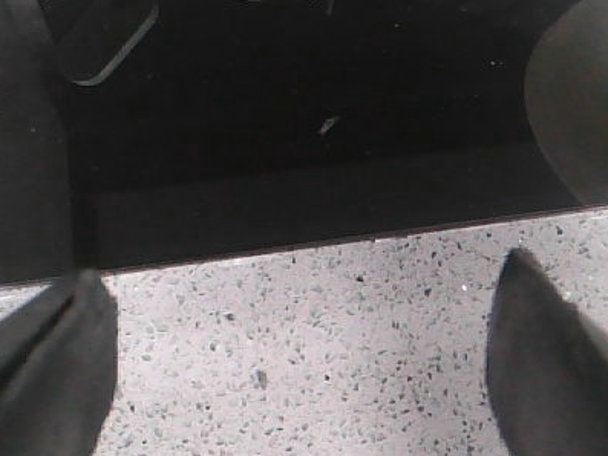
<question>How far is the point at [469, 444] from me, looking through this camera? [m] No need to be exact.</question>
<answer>0.26 m</answer>
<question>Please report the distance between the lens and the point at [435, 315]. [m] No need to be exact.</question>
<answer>0.27 m</answer>
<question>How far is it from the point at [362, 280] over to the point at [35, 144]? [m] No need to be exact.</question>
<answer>0.13 m</answer>
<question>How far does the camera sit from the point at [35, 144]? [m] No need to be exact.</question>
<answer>0.28 m</answer>
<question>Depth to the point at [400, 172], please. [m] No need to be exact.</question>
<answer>0.28 m</answer>
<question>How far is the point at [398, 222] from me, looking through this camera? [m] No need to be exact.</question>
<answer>0.28 m</answer>
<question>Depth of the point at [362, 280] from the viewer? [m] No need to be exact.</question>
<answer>0.27 m</answer>
